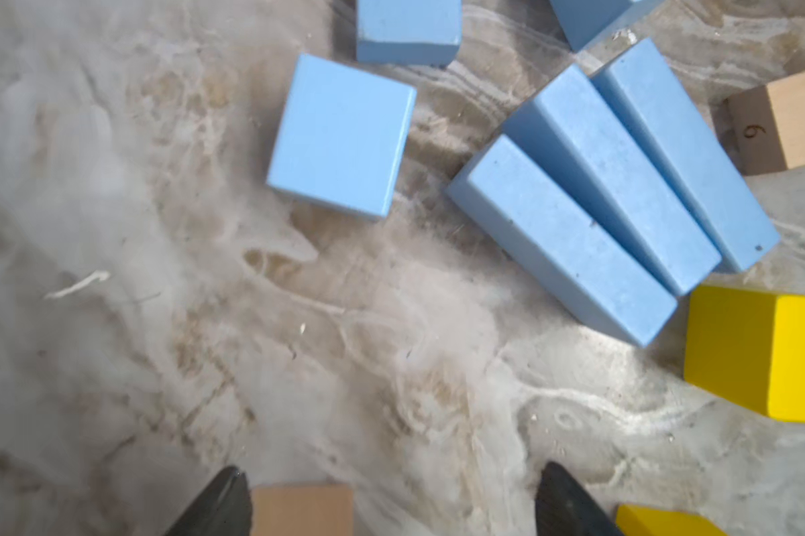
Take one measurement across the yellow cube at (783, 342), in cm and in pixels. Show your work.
True span ≈ 2.9 cm
Edge pixels: (776, 418), (788, 294)
Span in the image = √((788 − 776)² + (418 − 294)²) = 125 px
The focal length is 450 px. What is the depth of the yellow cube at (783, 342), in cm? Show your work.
Distance = focal length × true span / span in the image = 450 × 2.9 / 125 = 10.4 cm
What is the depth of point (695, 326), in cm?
13.9
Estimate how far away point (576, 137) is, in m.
0.11
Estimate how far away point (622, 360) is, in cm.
14.1
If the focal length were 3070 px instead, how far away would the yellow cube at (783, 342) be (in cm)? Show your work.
Distance = focal length × true span / span in the image = 3070 × 2.9 / 125 = 71.2 cm
